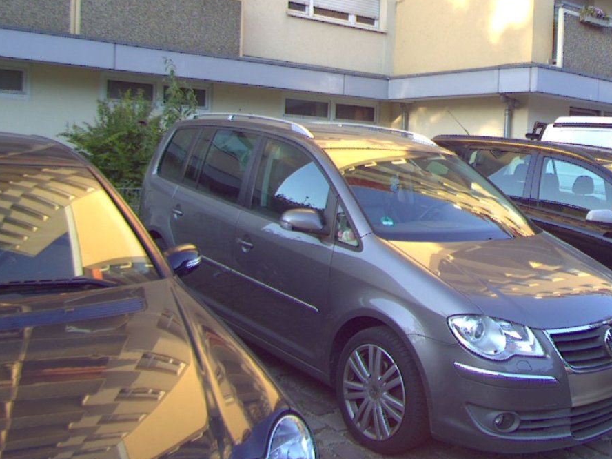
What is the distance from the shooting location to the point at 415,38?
14.4 m

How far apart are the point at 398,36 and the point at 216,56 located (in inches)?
181

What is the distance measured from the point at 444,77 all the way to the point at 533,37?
6.03 feet

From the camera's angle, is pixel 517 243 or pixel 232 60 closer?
pixel 517 243

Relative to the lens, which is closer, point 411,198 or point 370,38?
point 411,198

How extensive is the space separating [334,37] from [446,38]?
2355 mm

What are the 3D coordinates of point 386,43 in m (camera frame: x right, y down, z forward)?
(1.79, -3.97, 14.92)

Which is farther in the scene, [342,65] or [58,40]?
[342,65]

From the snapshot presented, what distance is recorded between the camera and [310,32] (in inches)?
550

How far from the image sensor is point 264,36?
13.5 metres

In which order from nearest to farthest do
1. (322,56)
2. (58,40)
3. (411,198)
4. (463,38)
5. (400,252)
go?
1. (400,252)
2. (411,198)
3. (58,40)
4. (463,38)
5. (322,56)

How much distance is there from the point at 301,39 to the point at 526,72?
4858 millimetres

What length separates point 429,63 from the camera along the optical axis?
14.1 meters

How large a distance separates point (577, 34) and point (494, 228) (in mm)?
9440

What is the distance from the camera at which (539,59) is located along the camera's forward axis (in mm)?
10871

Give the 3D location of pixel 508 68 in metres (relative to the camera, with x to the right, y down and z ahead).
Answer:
(3.55, -2.70, 11.45)

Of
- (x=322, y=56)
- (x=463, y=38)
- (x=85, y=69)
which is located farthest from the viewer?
(x=322, y=56)

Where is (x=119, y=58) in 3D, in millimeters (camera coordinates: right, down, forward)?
(-2991, -2705, 11596)

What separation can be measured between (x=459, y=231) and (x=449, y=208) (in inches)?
14.0

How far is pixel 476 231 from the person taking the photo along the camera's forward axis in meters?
4.02

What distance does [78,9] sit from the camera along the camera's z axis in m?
11.5

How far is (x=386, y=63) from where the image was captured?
15.0 metres

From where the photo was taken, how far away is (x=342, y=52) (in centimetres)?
1441
